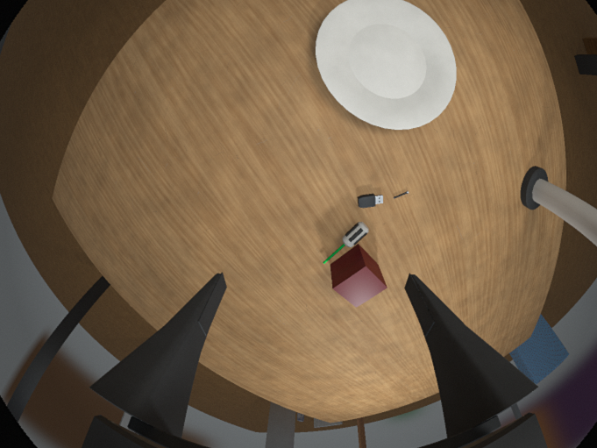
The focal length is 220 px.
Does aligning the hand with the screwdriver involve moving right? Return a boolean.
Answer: True
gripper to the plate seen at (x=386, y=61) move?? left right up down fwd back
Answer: Right: 9.2 cm; up: 17.1 cm; forward: 19.8 cm.
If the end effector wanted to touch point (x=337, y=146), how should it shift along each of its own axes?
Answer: Right: 3.1 cm; up: 5.0 cm; forward: 20.1 cm.
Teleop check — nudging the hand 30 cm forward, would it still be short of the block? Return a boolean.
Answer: False
